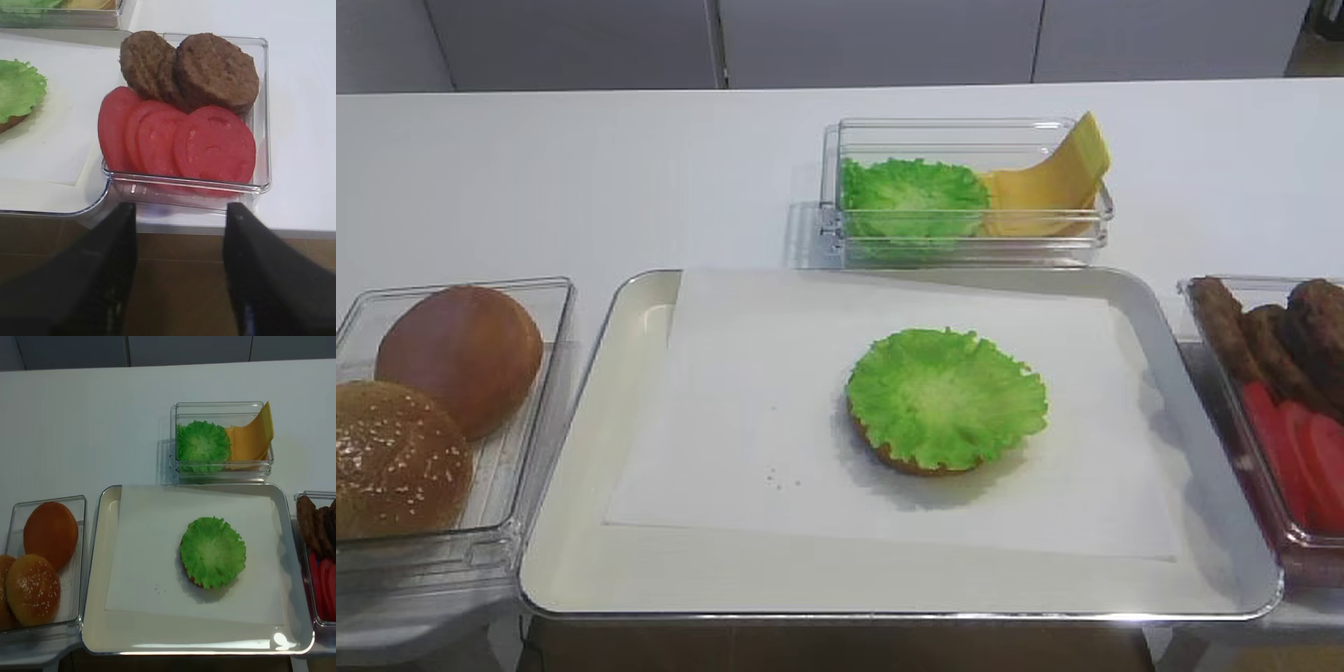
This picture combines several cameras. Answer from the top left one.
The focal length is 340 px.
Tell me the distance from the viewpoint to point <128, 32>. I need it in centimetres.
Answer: Approximately 41.8 cm.
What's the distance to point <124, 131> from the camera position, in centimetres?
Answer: Roughly 28.2 cm from the viewpoint.
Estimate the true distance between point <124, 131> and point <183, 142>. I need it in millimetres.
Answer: Close to 49 mm.
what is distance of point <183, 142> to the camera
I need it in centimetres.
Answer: Roughly 28.6 cm from the viewpoint.
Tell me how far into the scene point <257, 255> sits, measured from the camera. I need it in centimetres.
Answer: That's 8.1 cm.
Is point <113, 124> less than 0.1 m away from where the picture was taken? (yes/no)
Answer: no
